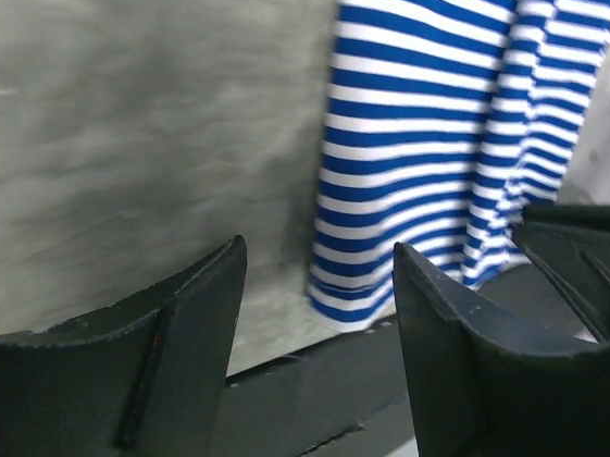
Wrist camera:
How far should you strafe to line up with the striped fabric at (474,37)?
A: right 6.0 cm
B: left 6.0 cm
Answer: A
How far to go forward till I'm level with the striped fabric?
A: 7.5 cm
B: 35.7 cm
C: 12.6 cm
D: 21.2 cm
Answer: A
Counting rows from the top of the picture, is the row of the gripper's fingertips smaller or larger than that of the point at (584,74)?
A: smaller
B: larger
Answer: B
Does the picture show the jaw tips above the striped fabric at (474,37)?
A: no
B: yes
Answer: A
